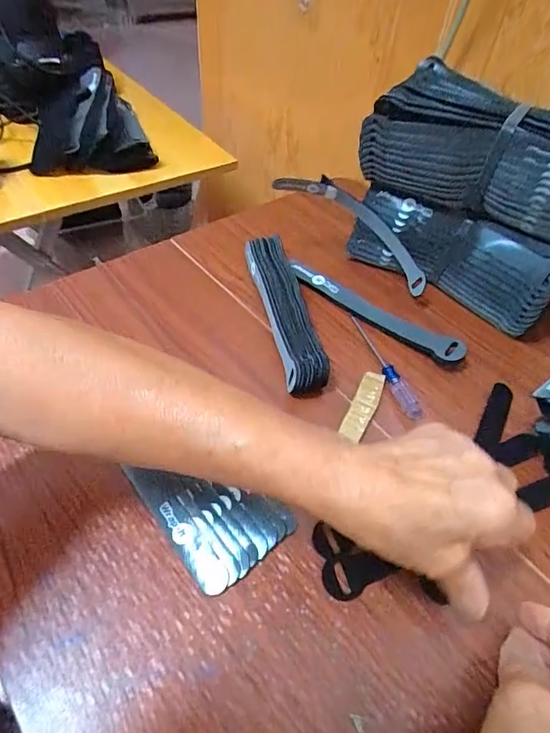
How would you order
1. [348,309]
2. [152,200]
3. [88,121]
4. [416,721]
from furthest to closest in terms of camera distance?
[152,200] → [88,121] → [348,309] → [416,721]

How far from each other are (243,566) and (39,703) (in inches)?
4.96

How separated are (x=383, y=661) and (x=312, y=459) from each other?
0.472ft

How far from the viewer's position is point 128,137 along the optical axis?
643mm

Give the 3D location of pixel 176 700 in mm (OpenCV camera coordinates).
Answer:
(-53, 181, 243)

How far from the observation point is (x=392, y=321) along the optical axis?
43.3cm

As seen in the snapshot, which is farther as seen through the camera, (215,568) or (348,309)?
(348,309)

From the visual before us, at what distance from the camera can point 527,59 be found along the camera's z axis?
0.435 meters

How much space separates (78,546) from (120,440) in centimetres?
11.6

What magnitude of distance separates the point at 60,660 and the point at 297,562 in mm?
145

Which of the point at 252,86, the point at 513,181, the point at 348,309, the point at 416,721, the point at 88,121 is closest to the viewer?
the point at 416,721

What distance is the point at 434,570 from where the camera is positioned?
22.6 centimetres

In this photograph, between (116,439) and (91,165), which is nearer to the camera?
(116,439)

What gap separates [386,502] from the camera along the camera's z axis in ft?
0.712

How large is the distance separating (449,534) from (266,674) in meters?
0.134

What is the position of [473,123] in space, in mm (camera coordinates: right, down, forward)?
(159, -195, 361)

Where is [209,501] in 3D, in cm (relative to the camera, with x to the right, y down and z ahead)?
(-4.4, 9.2, 30.6)

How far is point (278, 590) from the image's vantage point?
11.13 inches

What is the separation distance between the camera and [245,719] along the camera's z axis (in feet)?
0.789

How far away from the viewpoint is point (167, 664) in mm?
253

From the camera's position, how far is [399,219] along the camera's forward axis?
0.454m

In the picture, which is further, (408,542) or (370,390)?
(370,390)

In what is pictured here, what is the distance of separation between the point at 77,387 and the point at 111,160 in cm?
58.4
